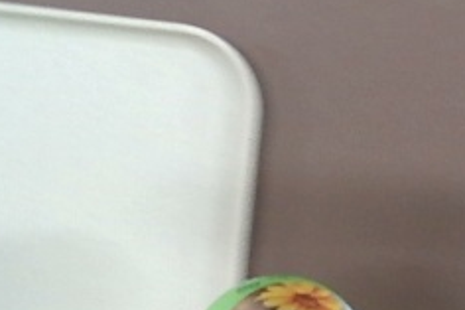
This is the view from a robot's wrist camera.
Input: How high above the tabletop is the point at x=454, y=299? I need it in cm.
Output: 0.0 cm
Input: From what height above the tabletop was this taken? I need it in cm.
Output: 33.7 cm
